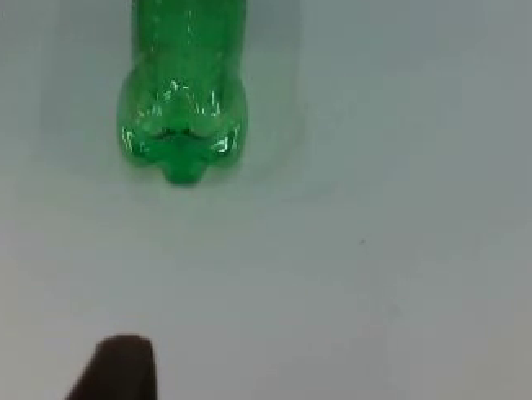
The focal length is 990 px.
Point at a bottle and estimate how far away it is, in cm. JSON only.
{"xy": [185, 103], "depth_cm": 44.9}
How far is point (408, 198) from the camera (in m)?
0.476
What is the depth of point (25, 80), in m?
0.528
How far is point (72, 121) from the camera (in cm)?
51.0
